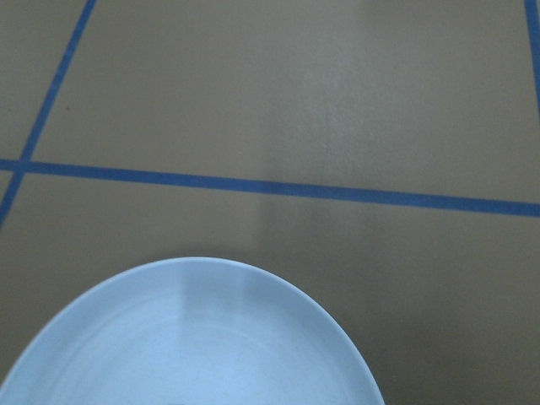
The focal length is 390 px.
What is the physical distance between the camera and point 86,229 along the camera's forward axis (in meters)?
0.28

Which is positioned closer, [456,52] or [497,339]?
[497,339]

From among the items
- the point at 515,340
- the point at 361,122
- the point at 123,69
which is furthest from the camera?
the point at 123,69

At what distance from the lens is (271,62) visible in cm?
30.8

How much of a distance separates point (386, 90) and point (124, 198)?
0.21m

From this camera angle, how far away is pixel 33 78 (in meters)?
0.33

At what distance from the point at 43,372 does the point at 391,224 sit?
0.23 metres

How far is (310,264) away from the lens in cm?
25.1

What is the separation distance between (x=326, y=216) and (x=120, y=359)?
0.519ft

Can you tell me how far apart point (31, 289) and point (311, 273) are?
0.619 ft

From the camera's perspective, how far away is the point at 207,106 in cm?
29.9

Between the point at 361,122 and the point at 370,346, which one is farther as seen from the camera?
the point at 361,122

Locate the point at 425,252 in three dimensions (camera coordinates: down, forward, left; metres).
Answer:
(0.033, 0.246, -0.098)

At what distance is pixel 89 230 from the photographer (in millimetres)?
275

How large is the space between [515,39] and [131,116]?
0.985ft

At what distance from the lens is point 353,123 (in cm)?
28.4

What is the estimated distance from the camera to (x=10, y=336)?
0.827 feet

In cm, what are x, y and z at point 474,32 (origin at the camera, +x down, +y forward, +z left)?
(-13.0, 29.9, -15.6)

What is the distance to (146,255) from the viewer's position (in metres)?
0.27

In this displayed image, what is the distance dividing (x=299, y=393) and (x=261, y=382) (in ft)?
0.07

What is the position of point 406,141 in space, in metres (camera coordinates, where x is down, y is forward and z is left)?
(-0.042, 0.275, -0.095)

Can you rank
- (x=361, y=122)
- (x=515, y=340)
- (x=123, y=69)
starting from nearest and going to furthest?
(x=515, y=340), (x=361, y=122), (x=123, y=69)

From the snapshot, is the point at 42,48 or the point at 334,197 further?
the point at 42,48
